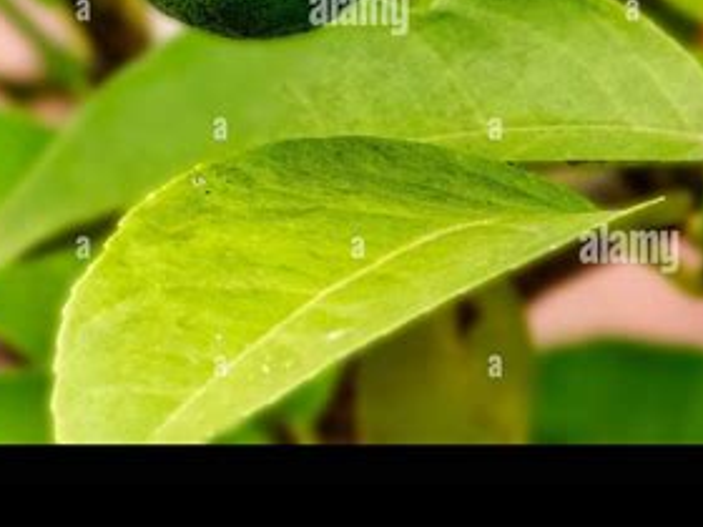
The distance of the large green leaf @ (382, 86) from the point at (204, 71) is about 11 cm.
In camera coordinates, the large green leaf @ (382, 86) has a depth of 41 cm.
The photo places the point at (475, 36) at a depth of 40 cm.
The distance from the camera to the point at (420, 41) is 40 cm.
The vector from the point at (473, 6) to the point at (420, 41) has a length of 1 cm.
From the lens, the point at (204, 71) is about 52 cm away.
The point at (473, 6) lies at roughly 40 cm from the camera.
